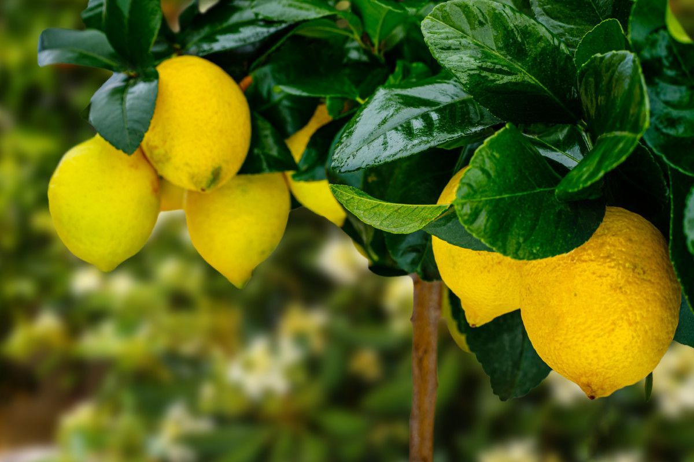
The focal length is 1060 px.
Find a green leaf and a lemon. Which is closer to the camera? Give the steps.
Green leaf: pixel (410, 122), depth ≈ 52.0 cm
Lemon: pixel (604, 305), depth ≈ 47.2 cm
Comparison: 47.2 < 52.0
Closer to the camera: lemon
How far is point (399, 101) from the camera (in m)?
0.535
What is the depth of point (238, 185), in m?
0.683
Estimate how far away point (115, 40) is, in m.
0.643
